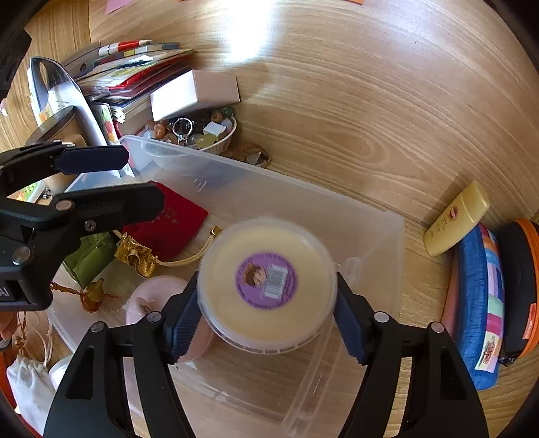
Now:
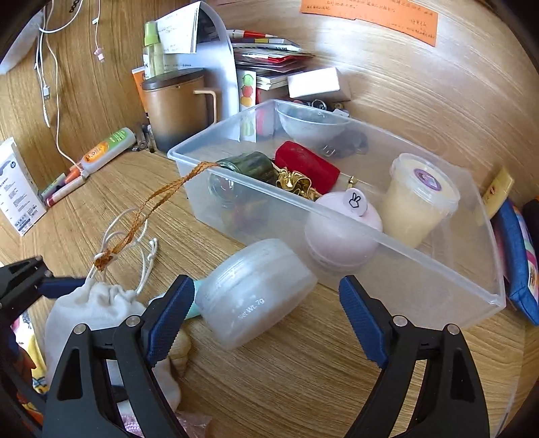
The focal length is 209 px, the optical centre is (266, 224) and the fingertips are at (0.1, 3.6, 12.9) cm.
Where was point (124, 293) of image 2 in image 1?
[36, 367]
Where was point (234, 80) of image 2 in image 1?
[93, 118]
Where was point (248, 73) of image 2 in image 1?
[104, 107]
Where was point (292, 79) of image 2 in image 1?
[153, 98]
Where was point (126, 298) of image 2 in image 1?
[37, 371]
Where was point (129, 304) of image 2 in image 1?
[37, 377]
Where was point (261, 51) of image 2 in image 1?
[111, 77]
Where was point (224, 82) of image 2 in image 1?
[87, 121]
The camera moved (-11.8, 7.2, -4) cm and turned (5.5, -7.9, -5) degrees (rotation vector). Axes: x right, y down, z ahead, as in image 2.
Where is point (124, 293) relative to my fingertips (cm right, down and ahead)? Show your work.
In image 1: (36, 367)
Lens distortion: too large to triangulate
Depth ~ 12.2 cm
Right of the camera ~ -10.4 cm
Down from the camera ~ 5.1 cm
From the fingertips = (right, down, depth) - fingertips = (-10.4, 5.1, 12.2) - (0.1, 3.6, 12.9) = (-10.5, 1.5, -0.7) cm
Between the fingers? no
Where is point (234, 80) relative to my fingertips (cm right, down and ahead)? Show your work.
In image 1: (93, 118)
Lens distortion: too large to triangulate
Depth ~ 22.5 cm
Right of the camera ~ -4.1 cm
Down from the camera ~ -19.0 cm
From the fingertips = (right, down, depth) - fingertips = (-4.1, -19.0, 22.5) - (0.1, 3.6, 12.9) = (-4.2, -22.6, 9.6) cm
Between the fingers? no
